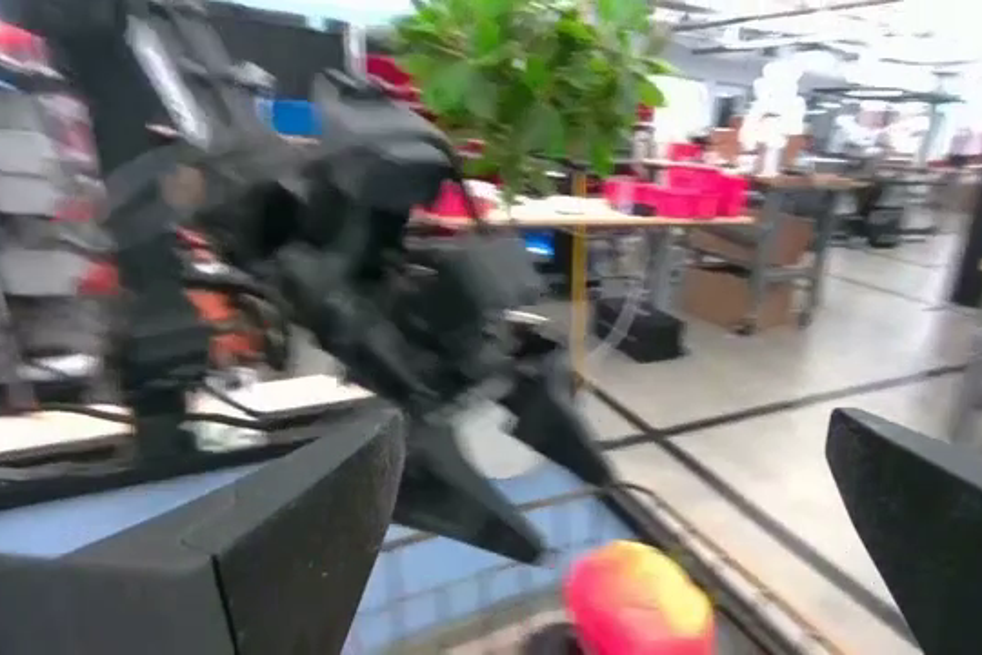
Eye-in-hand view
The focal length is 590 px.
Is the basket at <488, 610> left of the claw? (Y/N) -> Y.
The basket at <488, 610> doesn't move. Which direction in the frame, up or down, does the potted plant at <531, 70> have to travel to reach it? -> Down.
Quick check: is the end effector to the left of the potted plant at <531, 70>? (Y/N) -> N.
